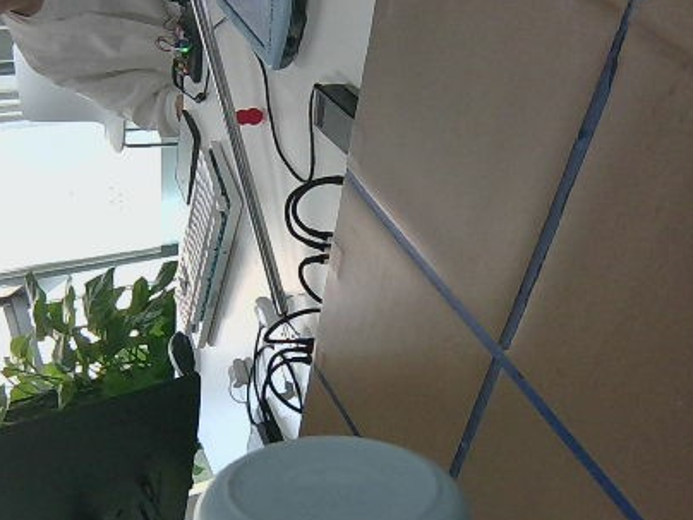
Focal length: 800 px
Operator: What's the depth to point column 517, row 18 in centimeters?
Robot: The depth is 48.0 cm.
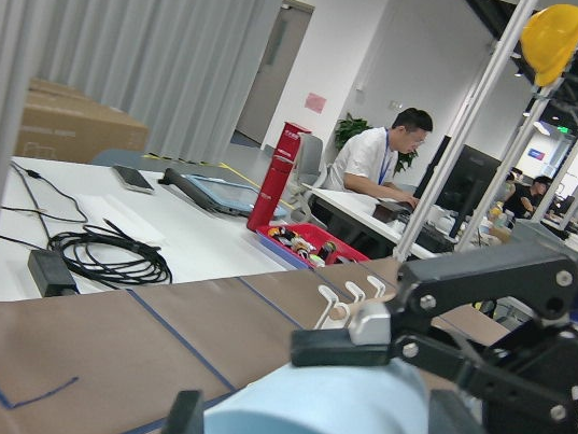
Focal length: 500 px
Operator: What's the depth to point column 571, row 382 in centimeters?
Robot: The depth is 18.4 cm.
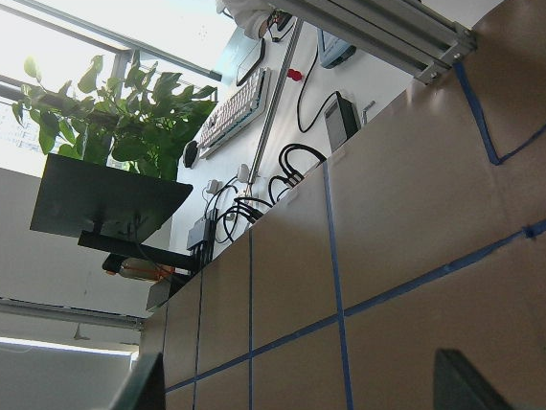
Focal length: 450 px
Operator: What's the depth to point column 365, row 356 in centimeters?
Robot: The depth is 50.3 cm.
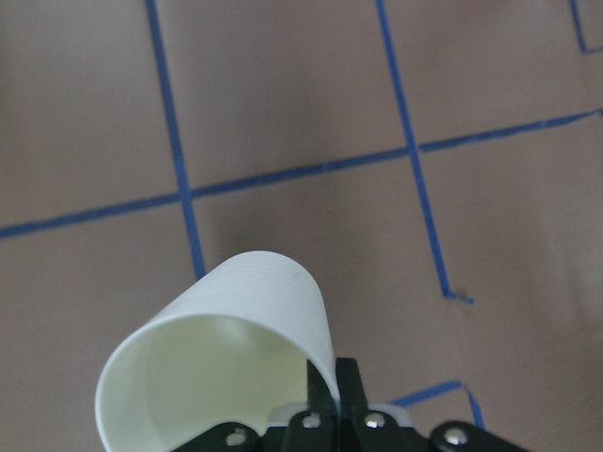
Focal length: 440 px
Operator: What's the depth to point column 68, row 145 in centimeters?
Robot: The depth is 40.2 cm.
